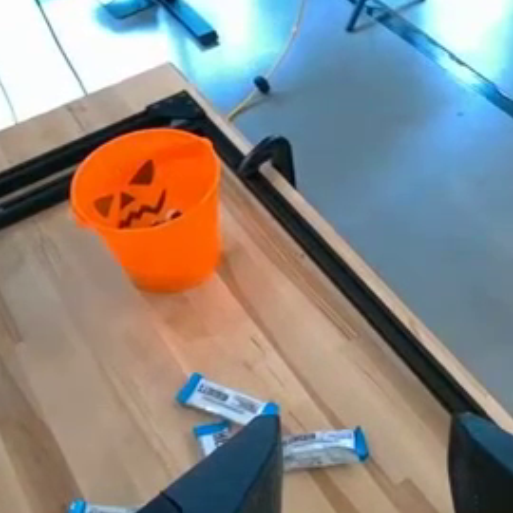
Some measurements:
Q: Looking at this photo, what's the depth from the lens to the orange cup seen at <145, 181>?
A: 68.4 centimetres.
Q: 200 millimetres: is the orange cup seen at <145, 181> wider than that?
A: No.
